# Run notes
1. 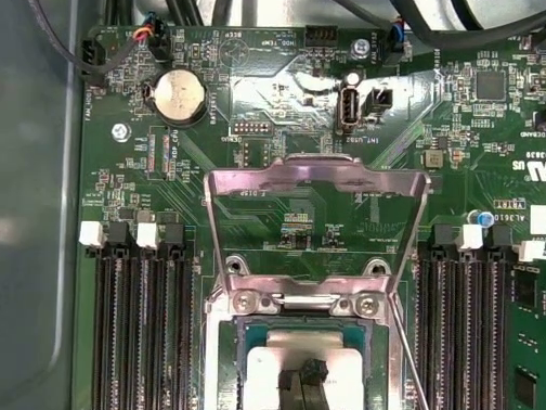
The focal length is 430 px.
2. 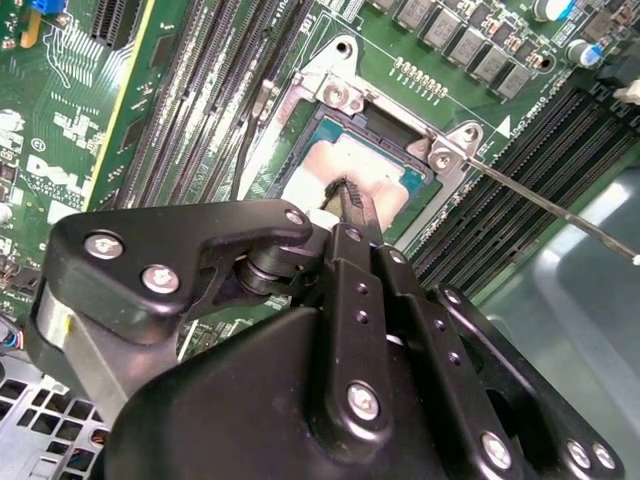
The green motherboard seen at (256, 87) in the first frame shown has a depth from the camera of 17.2 cm.
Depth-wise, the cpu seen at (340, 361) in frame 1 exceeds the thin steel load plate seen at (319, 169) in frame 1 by 4.9 cm.
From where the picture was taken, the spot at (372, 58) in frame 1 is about 17.2 cm away.
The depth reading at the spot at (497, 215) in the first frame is 16.8 cm.
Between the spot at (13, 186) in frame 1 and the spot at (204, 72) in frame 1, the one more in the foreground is the spot at (13, 186) in frame 1.
